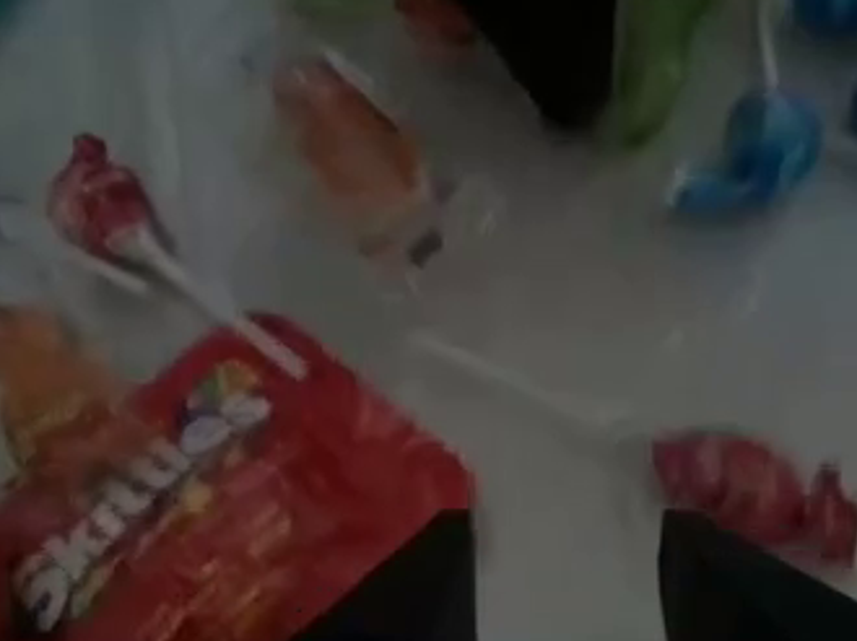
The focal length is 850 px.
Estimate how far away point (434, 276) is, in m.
0.189
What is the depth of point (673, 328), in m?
0.182
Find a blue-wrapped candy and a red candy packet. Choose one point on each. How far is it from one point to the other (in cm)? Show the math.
Blue-wrapped candy: pixel (775, 125), depth ≈ 18.5 cm
Red candy packet: pixel (180, 561), depth ≈ 14.7 cm
Offset across the image ≈ 14.6 cm
Depth offset = 18.5 − 14.7 = 3.8 cm
Straight-line distance = √(offset across the image² + depth offset²) = √(14.6² + 3.8²) = 15.1 cm
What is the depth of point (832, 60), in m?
0.210
